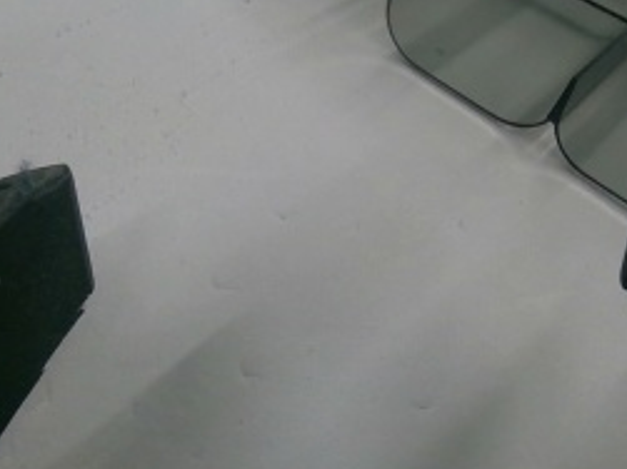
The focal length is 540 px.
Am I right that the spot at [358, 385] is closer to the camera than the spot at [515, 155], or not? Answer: yes
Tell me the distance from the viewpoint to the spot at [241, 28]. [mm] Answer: About 177mm from the camera.
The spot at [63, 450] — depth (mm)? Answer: The camera is 104mm from the spot at [63, 450].
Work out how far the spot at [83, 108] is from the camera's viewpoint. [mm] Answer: I'd estimate 153mm.
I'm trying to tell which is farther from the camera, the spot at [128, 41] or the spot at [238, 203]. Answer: The spot at [128, 41] is more distant.
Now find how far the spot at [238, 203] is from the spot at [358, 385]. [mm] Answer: Straight line: 54mm.
